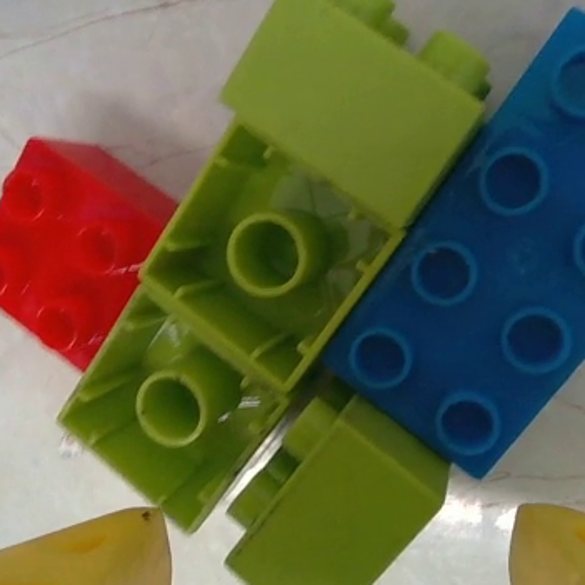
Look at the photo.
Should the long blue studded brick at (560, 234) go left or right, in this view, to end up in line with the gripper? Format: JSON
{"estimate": "left"}
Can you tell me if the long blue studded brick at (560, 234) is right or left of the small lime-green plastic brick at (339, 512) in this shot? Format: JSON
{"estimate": "right"}
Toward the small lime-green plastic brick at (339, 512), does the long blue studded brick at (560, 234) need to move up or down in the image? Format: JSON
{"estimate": "down"}
